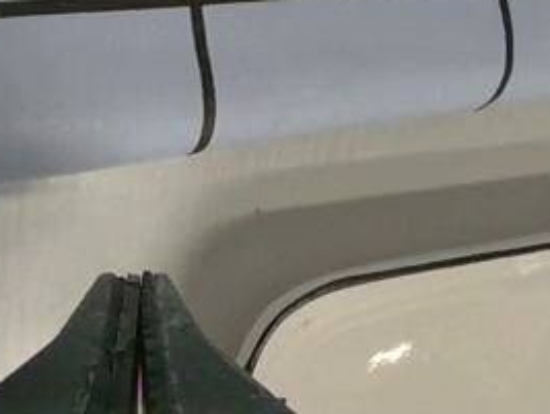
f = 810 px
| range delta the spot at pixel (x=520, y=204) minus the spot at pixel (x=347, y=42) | 74 millimetres. |
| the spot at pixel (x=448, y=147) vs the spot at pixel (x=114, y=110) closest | The spot at pixel (x=114, y=110). |
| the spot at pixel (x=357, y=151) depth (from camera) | 211 millimetres. |
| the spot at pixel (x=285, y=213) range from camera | 207 millimetres. |
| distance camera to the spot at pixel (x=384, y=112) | 206 millimetres. |
